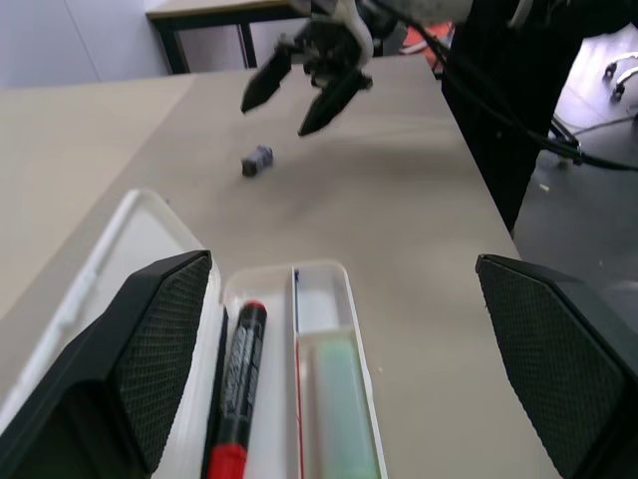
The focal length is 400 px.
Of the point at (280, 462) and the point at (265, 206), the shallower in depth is the point at (280, 462).
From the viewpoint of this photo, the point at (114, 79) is 97.6 cm away.
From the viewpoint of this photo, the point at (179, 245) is 25.1 cm away.
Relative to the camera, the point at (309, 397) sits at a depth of 22.4 cm.
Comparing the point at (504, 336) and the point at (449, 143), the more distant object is the point at (449, 143).
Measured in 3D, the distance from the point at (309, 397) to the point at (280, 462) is 3.7 cm.
